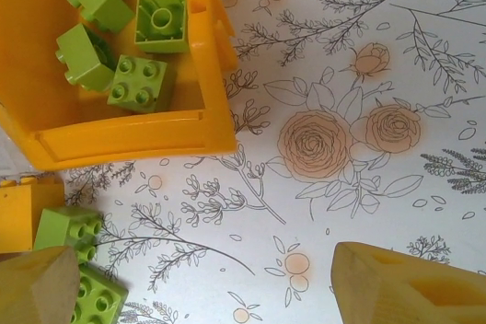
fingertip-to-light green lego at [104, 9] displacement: left 5.8 centimeters / up 4.3 centimeters / forward 15.7 centimeters
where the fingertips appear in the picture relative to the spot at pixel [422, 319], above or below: above
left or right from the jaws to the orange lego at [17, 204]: left
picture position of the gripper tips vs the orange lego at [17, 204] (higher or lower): lower
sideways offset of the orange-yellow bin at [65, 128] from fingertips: left 7.2 centimeters
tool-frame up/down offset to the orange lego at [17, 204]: down 6.1 centimeters
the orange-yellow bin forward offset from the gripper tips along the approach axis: 10.4 centimeters
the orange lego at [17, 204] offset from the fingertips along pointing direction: 10.3 centimeters
